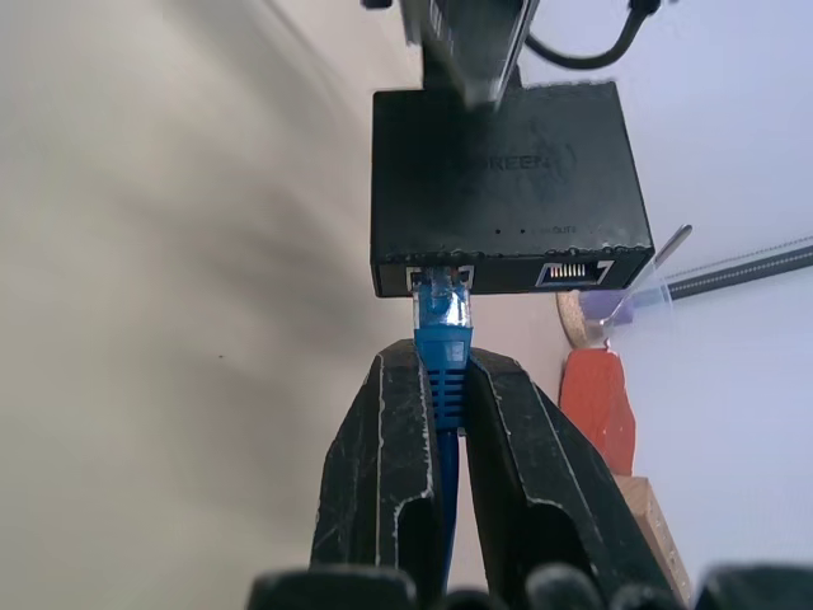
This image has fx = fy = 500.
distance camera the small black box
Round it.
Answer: 0.11 m.
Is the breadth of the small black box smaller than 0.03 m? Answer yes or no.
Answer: No.
